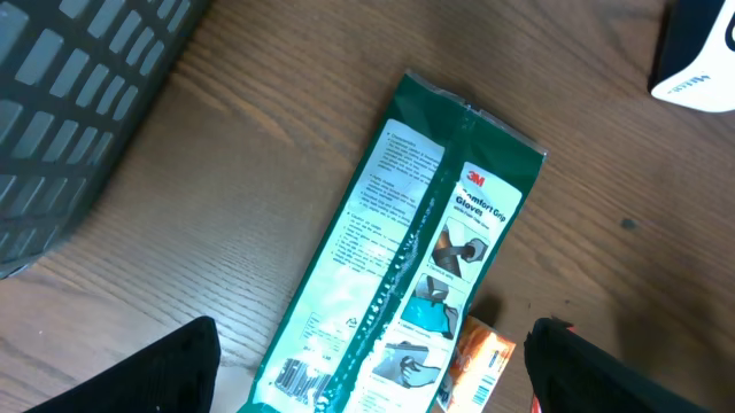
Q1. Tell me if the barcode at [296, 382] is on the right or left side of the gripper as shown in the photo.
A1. left

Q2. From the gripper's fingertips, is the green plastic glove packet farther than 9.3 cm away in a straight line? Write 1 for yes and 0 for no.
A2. 1

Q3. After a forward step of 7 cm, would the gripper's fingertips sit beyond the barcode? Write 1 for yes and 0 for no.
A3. 0

